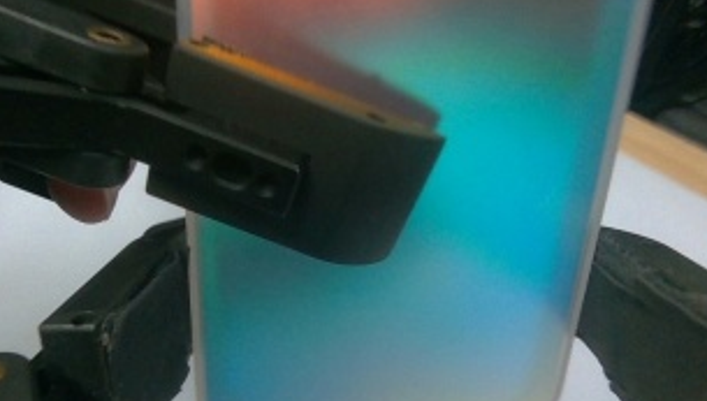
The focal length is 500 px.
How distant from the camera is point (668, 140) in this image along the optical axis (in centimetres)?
44.7

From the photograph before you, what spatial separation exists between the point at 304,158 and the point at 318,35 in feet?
0.080

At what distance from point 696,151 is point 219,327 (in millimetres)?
478

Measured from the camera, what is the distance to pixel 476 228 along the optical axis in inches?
3.14

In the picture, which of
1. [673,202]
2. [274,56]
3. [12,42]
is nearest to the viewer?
[12,42]

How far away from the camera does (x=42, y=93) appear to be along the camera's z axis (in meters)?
0.061

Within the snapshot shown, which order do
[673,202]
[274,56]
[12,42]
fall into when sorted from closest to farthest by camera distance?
[12,42], [274,56], [673,202]

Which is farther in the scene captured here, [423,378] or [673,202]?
[673,202]

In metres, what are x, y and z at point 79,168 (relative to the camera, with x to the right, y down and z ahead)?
(-0.039, -0.005, 0.071)

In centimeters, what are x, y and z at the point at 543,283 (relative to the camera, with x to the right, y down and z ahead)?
(3.1, 1.4, 8.3)

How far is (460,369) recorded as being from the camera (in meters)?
0.084

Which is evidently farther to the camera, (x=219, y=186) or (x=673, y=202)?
(x=673, y=202)

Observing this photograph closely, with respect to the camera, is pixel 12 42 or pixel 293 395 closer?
pixel 12 42

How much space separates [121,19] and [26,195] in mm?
286

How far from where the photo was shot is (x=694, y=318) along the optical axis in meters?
0.065

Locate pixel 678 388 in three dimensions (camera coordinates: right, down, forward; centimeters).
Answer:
(4.3, 2.5, 6.7)

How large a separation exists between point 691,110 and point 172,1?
1966mm

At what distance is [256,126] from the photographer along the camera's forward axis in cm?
6.8

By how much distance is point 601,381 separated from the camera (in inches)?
9.59

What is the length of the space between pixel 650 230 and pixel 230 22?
328 millimetres

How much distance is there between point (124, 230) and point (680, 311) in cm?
29.9

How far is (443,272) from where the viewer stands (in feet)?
0.267

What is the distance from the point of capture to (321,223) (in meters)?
0.072
